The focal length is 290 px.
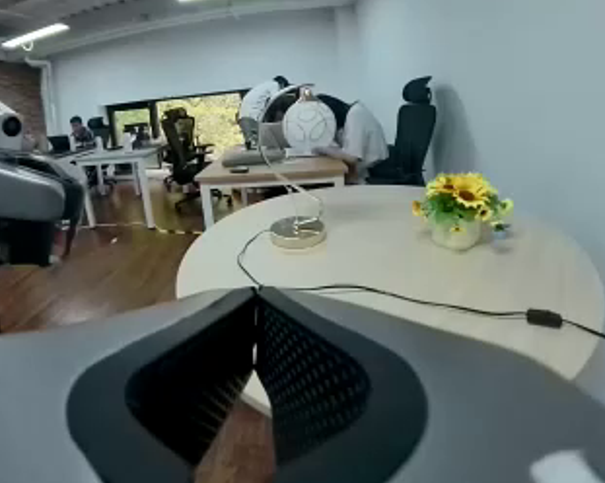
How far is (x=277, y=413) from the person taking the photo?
109mm

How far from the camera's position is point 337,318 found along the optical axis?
3.63 inches

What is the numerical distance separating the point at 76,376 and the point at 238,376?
6.5 centimetres

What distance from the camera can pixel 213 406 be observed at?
0.096 metres

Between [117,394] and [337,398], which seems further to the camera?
[337,398]

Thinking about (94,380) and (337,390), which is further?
(337,390)

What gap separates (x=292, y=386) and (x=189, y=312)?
4.0 cm

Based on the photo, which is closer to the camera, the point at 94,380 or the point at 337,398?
the point at 94,380

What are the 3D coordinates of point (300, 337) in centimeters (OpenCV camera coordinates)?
(0.0, 2.9, 9.0)

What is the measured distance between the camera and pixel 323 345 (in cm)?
8.2

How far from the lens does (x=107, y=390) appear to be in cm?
5.3

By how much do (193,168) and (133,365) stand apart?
3035 mm

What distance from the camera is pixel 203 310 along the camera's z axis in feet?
0.301

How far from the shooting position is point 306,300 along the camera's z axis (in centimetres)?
10.3

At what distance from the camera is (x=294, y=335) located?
0.303ft

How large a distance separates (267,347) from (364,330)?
4.0cm

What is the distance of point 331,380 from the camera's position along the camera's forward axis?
8.0 centimetres

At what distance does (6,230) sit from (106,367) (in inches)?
7.06

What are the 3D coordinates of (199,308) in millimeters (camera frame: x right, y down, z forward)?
(-32, 22, 93)

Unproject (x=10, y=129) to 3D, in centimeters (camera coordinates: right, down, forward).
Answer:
(-23.6, -7.1, 15.7)
